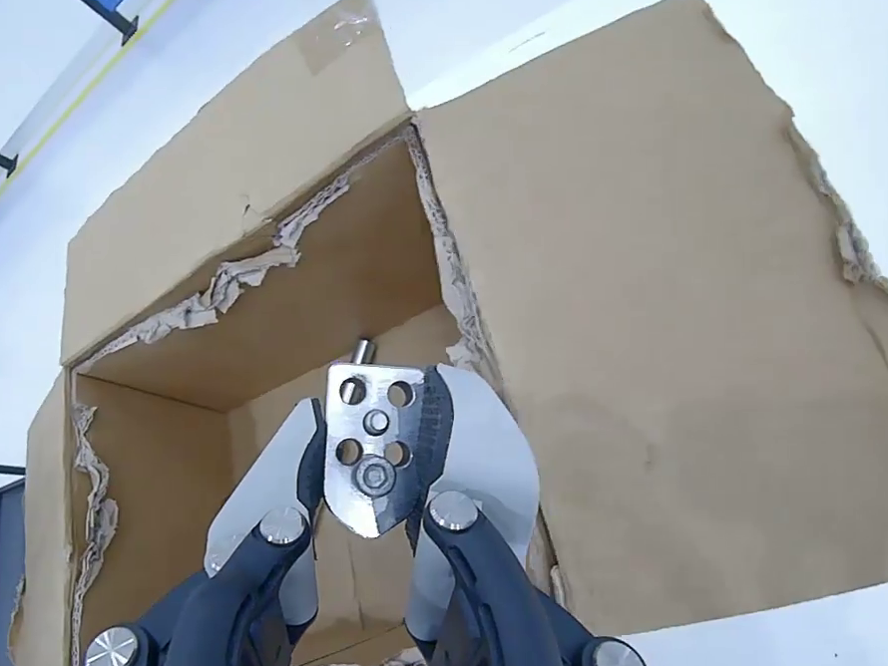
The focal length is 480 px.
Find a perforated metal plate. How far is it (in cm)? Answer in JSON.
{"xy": [371, 456], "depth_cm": 11.4}
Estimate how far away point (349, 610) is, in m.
0.356
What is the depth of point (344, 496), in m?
0.113
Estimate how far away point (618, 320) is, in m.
0.161
